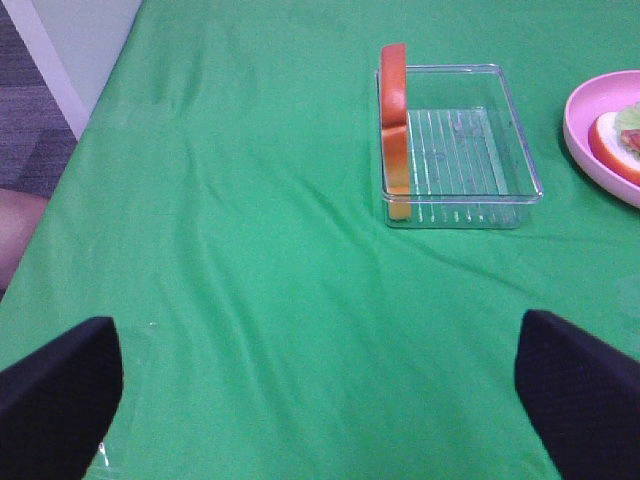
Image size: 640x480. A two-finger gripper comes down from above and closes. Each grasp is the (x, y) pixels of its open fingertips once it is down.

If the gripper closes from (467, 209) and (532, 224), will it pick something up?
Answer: No

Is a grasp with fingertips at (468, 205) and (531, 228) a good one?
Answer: No

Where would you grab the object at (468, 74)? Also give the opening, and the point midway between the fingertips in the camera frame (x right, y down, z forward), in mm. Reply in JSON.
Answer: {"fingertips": [[358, 111], [426, 109]], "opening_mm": 55, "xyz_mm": [61, -88, 405]}

